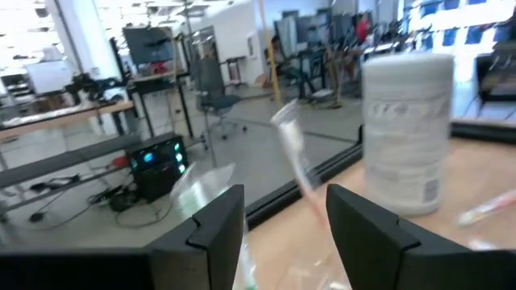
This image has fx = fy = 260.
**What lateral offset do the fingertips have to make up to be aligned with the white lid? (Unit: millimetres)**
171 mm right.

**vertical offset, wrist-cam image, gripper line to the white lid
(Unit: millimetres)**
40 mm up.

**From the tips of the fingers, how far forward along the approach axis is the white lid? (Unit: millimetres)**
219 mm.

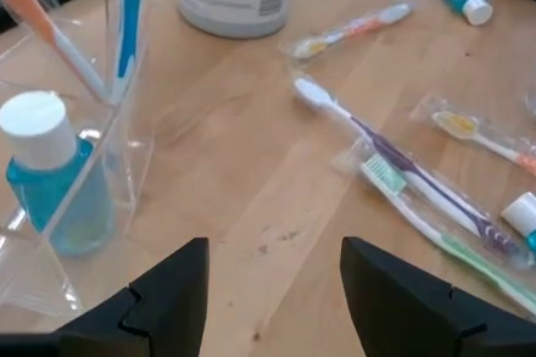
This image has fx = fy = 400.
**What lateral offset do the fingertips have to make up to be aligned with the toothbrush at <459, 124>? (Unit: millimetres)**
165 mm right.

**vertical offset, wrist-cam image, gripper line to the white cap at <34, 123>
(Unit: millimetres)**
27 mm up.

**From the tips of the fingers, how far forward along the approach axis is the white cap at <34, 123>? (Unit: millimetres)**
43 mm.

